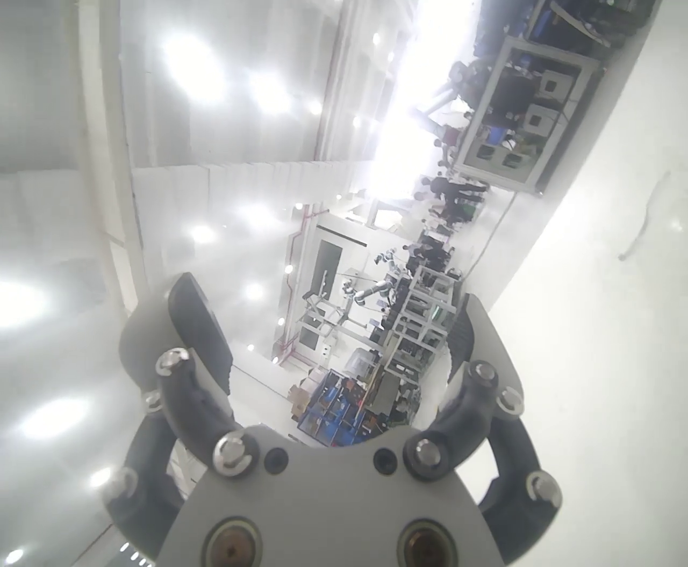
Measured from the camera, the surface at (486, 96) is 8 ft away.
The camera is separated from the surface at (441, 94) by 10 ft.
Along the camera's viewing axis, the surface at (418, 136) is 17 ft out.
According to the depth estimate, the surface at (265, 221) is 17 ft from the camera.
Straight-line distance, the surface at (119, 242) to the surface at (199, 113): 7 ft.
